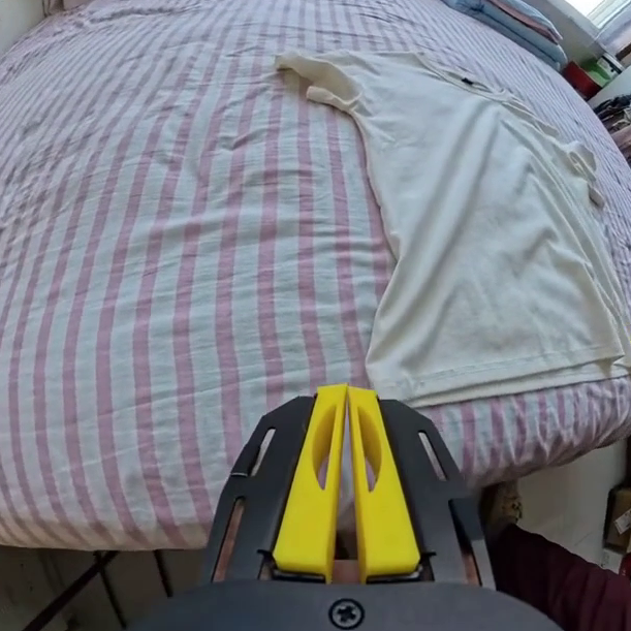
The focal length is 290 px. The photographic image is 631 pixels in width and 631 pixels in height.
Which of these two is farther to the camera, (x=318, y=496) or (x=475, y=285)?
(x=475, y=285)

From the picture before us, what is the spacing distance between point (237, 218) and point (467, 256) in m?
0.21

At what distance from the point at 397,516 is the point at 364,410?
0.05 m

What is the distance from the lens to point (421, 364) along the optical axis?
0.22 meters

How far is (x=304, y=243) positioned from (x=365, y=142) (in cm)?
14.7

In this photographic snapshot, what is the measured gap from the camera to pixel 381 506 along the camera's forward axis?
0.203 feet

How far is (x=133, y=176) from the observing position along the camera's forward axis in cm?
23.5

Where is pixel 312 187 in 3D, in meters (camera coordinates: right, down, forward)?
(-0.004, -0.117, 0.257)

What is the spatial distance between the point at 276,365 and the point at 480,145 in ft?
1.23

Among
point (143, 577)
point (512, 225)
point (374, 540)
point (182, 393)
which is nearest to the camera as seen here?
point (374, 540)

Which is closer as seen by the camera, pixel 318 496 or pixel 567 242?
pixel 318 496

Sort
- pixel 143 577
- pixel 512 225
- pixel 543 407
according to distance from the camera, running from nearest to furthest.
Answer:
pixel 543 407
pixel 512 225
pixel 143 577

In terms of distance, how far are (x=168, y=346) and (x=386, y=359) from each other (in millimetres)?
160

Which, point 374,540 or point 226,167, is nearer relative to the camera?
point 374,540

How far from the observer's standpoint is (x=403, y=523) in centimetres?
5.7

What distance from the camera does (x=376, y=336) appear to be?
220 millimetres

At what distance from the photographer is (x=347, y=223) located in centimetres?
25.0

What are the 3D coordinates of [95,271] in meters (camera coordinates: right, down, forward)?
(-0.179, -0.046, 0.204)

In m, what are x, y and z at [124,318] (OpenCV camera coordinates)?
(-0.142, -0.005, 0.193)

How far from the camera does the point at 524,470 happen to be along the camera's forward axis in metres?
0.22

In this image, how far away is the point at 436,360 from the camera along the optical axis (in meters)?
0.22

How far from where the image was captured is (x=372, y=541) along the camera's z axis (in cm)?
5.3

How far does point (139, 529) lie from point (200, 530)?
4.8cm
